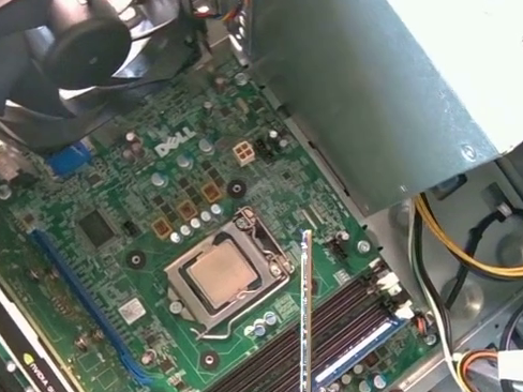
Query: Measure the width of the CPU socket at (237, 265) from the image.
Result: 4.8 cm.
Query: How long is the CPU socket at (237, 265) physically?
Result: 6.8 cm.
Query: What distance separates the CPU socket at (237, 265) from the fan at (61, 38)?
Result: 14.7 cm.
